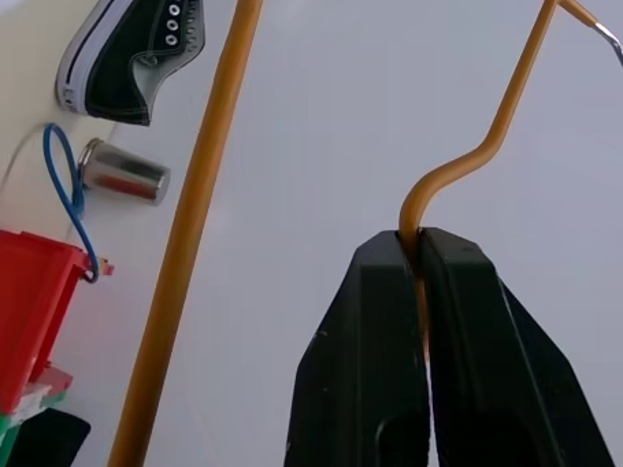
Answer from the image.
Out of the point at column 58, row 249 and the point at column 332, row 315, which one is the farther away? The point at column 58, row 249.
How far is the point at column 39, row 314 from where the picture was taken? 0.42 m.
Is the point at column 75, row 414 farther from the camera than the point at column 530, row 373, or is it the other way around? The point at column 75, row 414.
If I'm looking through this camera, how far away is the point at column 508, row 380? 0.06 m.
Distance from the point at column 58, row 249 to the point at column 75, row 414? 0.24 m.
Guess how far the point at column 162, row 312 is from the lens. 0.08 m.
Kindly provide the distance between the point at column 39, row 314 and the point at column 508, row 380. 0.42 m.
